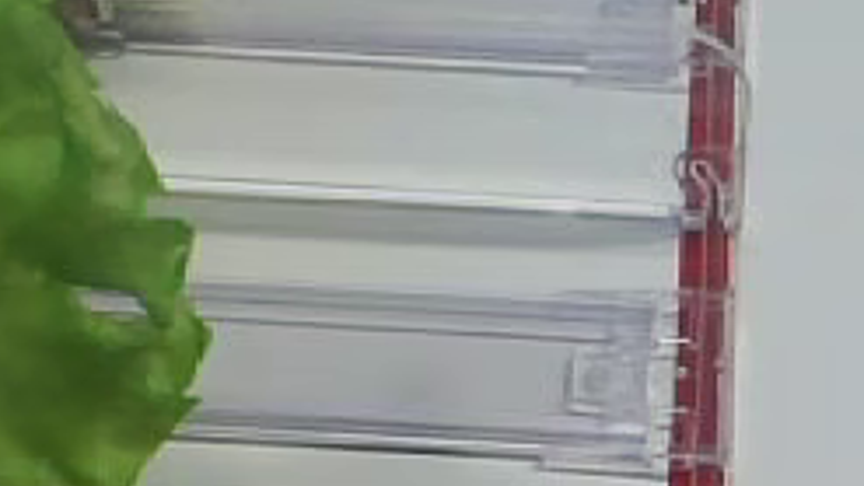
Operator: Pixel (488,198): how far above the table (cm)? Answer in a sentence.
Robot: Relative to the table, the height of pixel (488,198) is 0.0 cm.
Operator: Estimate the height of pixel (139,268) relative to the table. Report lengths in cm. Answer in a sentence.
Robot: Relative to the table, the height of pixel (139,268) is 6.7 cm.
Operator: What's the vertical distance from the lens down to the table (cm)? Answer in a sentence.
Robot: The camera is 28.9 cm above the table.
